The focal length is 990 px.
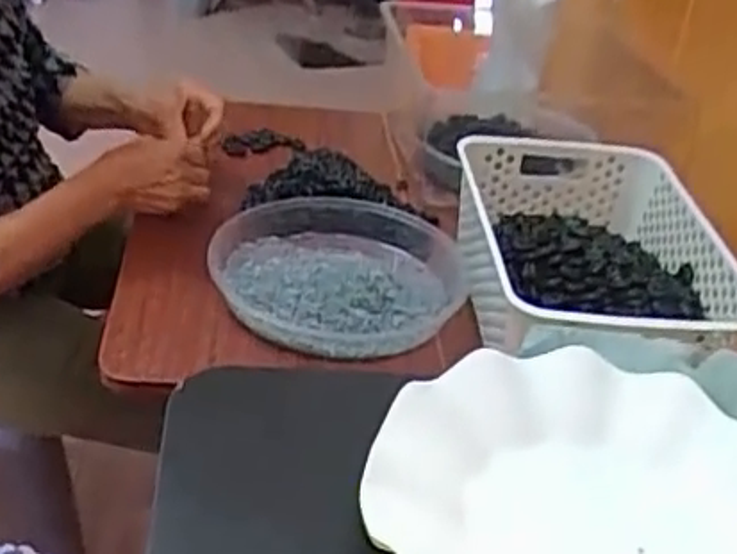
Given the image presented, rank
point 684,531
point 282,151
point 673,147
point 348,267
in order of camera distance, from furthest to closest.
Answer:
point 282,151 → point 673,147 → point 348,267 → point 684,531

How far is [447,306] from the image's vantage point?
915 mm

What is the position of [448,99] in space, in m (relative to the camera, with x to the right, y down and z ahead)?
(0.097, -0.215, 1.207)

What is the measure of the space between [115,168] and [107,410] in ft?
0.880

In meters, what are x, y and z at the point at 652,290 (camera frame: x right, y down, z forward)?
(0.244, 0.012, 0.863)

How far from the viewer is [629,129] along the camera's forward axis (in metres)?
1.150

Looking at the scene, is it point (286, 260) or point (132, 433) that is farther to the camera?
point (132, 433)

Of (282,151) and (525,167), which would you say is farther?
(282,151)

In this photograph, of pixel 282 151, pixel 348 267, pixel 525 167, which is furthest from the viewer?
pixel 282 151

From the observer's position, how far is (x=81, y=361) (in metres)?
1.043

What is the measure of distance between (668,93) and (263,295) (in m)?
0.507

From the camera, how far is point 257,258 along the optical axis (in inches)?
38.54

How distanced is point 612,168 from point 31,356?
63.5 cm

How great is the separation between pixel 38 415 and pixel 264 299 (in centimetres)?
35.6

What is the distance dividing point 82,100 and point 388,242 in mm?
496

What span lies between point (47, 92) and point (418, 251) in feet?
1.913

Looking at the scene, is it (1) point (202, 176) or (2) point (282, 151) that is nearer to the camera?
(1) point (202, 176)

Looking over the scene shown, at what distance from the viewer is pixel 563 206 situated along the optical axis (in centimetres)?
104.6

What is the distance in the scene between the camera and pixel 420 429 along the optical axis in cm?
42.7

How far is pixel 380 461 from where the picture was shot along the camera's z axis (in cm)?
39.8

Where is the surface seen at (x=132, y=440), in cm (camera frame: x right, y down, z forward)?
(-26.9, 18.6, 112.8)

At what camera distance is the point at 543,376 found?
0.471m

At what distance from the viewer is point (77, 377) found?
1061 mm
